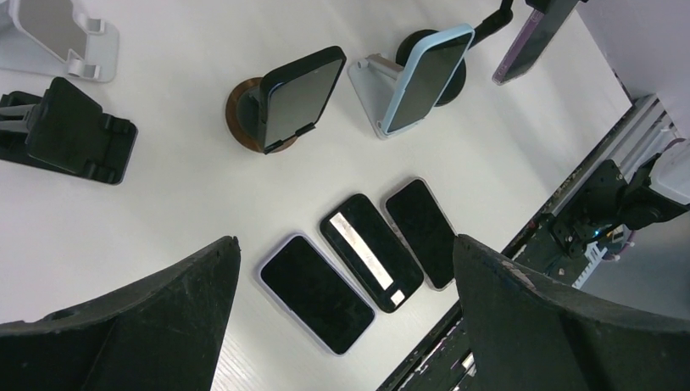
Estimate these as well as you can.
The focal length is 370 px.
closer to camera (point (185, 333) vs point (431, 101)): point (185, 333)
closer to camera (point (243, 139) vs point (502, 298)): point (502, 298)
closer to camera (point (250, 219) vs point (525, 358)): point (525, 358)
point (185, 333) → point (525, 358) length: 9 centimeters
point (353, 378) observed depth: 45 centimeters
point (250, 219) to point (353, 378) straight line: 23 centimeters
